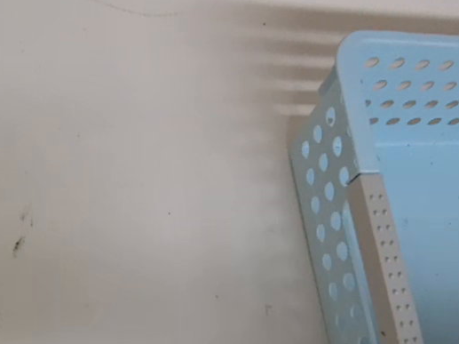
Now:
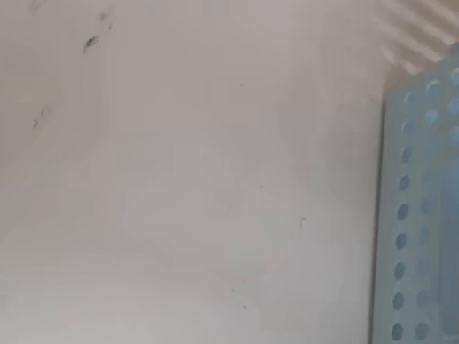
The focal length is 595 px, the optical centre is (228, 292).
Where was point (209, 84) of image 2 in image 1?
[134, 230]
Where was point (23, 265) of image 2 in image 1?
out of view
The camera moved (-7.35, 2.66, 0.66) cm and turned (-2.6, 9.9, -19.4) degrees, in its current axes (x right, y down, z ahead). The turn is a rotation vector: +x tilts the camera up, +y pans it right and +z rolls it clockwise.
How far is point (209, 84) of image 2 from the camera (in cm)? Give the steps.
In image 1: (134, 230)
Lens distortion: small, but non-square pixels can throw off triangulation
Depth ~ 28.0 cm
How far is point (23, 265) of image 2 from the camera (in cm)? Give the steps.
In image 1: out of view, so can't triangulate
Depth ~ 22.8 cm
